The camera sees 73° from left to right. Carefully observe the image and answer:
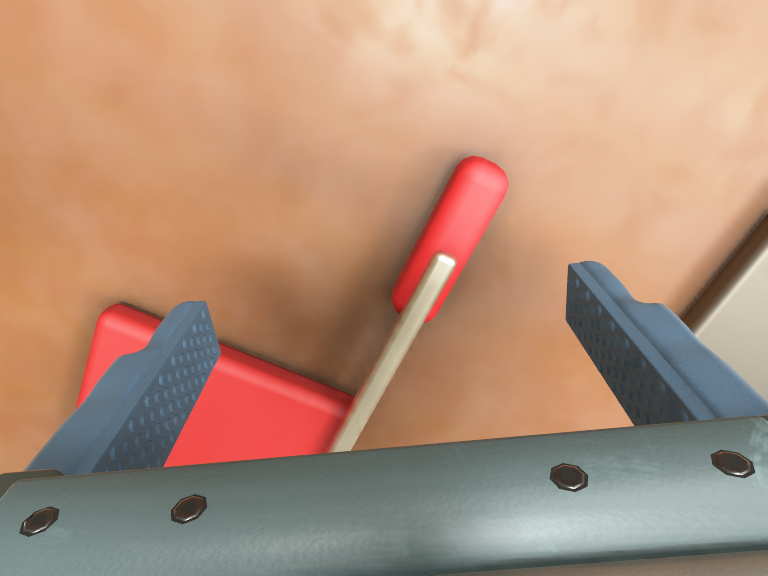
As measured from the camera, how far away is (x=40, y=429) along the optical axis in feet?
0.946

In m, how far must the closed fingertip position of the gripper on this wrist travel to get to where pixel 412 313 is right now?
0.054

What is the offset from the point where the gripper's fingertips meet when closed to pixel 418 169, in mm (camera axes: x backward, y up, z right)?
(-55, 57, 13)

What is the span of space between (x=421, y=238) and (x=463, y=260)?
2.0 cm

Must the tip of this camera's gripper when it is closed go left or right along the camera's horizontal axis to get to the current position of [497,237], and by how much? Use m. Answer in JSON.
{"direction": "right", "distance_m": 0.049}

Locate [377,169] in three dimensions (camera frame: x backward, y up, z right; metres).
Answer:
(-0.219, 0.050, -0.003)

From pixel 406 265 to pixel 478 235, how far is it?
34mm

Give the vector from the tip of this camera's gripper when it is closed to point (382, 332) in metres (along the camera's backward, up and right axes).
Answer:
(-0.089, -0.015, -0.002)

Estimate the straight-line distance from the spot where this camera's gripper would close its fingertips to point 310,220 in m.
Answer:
0.083

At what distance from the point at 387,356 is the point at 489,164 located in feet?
0.297

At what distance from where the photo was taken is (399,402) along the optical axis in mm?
270

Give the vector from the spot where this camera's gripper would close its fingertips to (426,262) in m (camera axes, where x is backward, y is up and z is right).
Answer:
(-0.049, 0.017, 0.016)

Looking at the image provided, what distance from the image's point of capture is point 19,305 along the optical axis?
25.5 cm

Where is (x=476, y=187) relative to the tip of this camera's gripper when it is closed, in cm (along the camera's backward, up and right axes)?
(-3.5, 4.5, 3.4)

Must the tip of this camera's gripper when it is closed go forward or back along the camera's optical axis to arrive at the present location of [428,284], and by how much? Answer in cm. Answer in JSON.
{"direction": "forward", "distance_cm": 4.7}

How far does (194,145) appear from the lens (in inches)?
8.58

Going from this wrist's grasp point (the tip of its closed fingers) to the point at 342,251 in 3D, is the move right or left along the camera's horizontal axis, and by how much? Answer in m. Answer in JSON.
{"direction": "left", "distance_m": 0.020}

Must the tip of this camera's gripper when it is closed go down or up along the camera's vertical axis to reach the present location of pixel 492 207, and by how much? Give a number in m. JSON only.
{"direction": "up", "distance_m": 0.038}

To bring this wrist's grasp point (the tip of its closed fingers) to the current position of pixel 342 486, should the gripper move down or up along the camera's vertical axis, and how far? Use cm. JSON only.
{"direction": "down", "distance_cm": 2.0}

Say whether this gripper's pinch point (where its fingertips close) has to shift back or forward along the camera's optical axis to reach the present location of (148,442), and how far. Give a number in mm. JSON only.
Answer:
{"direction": "back", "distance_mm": 44}
